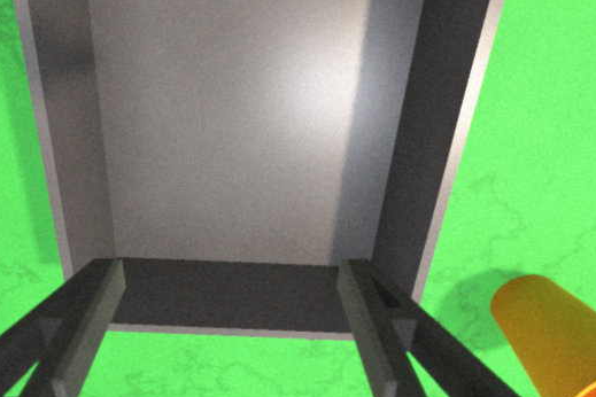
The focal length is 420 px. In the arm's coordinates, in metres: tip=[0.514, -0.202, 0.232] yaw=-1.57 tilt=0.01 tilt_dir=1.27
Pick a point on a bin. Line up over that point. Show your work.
Bin: pixel (254, 91)
Going straight down, the gripper lands at: (242, 105)
Offset right in the image ≈ 0.007 m
Offset up in the image ≈ 0.009 m
Image right, in the arm's axes = (cos(yaw), sin(yaw)) = (cos(-1.57), sin(-1.57)) = (0.001, -1.000)
Image up, in the arm's axes = (-sin(yaw), cos(yaw)) = (1.000, 0.001)
Move = offset right × image right + offset up × image up = 0.007 × (0.001, -1.000) + 0.009 × (1.000, 0.001) = (0.009, -0.007) m
Goal = tip + move = (0.514, -0.202) + (0.009, -0.007) = (0.523, -0.209) m
Length of the move = √(0.009² + (-0.007)²) = 0.011 m
Already lined up (within 0.02 m)? 0.011 < 0.02, so yes
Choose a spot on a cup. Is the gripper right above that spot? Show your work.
Cup: pixel (579, 363)
Going straight down, the gripper lands at: (242, 105)
Offset right in the image ≈ 0.190 m
Offset up in the image ≈ -0.125 m
Image right, in the arm's axes = (cos(yaw), sin(yaw)) = (cos(-1.57), sin(-1.57)) = (0.001, -1.000)
Image up, in the arm's axes = (-sin(yaw), cos(yaw)) = (1.000, 0.001)
Move = offset right × image right + offset up × image up = 0.190 × (0.001, -1.000) + (-0.125) × (1.000, 0.001) = (-0.125, -0.190) m
Goal = tip + move = (0.514, -0.202) + (-0.125, -0.190) = (0.389, -0.392) m
Length of the move = √((-0.125)² + (-0.190)²) = 0.227 m
Lined up (within 0.02 m)? 0.227 ≥ 0.02, so no
